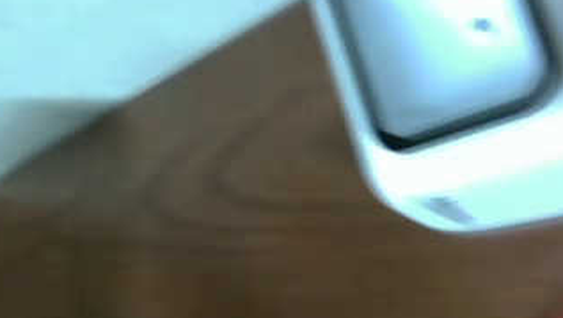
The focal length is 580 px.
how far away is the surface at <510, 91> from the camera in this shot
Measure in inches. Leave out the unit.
7.8
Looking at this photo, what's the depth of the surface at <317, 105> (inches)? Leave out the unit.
14.0
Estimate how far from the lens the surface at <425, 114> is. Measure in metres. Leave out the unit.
0.220
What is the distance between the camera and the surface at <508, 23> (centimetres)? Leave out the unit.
19.7
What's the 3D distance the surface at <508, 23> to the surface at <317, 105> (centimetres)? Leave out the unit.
16.8
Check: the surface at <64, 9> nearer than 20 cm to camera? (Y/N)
N.
